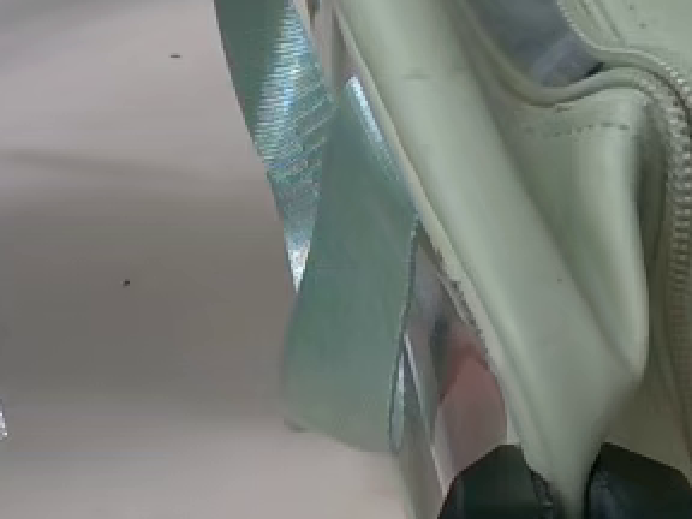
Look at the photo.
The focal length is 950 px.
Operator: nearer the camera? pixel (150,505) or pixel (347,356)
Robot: pixel (347,356)
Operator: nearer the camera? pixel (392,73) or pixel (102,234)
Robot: pixel (392,73)
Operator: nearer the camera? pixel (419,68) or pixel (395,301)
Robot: pixel (419,68)
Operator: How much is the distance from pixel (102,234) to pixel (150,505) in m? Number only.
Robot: 0.103
